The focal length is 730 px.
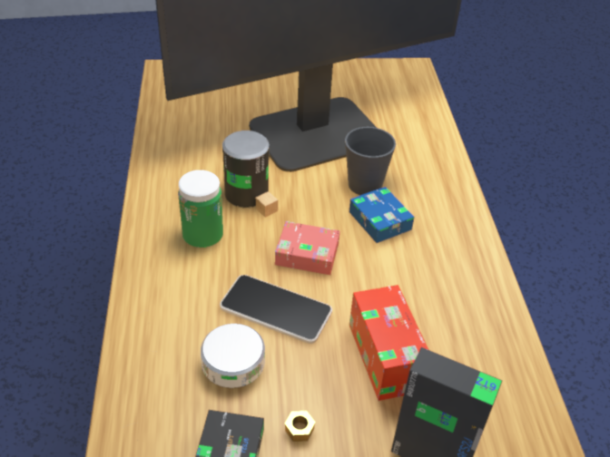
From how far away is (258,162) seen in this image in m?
1.151

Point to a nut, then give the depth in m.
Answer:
(301, 419), 0.919 m

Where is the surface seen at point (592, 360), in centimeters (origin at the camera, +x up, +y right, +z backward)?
(-33.4, 72.6, -184.6)

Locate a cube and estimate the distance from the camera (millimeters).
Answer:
(267, 204), 1183 millimeters

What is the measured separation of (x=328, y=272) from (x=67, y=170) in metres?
1.455

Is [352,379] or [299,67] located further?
[299,67]

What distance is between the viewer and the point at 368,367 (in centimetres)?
97.5

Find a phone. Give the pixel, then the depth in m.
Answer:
(277,308), 1.048 m

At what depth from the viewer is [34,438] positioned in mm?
1629

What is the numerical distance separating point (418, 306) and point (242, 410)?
30.6cm

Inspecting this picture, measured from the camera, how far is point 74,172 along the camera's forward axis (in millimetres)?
2300

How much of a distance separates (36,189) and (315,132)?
1.216 m

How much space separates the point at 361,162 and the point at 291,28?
24.6cm

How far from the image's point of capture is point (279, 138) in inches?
52.80

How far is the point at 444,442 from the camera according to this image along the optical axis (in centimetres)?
83.5

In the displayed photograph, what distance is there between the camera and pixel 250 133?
1.180 m

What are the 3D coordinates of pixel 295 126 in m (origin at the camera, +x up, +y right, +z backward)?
(0.191, -0.018, -1.370)

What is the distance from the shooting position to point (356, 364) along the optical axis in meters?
0.993

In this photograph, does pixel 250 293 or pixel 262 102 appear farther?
pixel 262 102

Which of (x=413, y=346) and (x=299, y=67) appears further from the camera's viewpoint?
(x=299, y=67)

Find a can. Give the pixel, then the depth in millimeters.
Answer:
(245, 168), 1150 millimeters
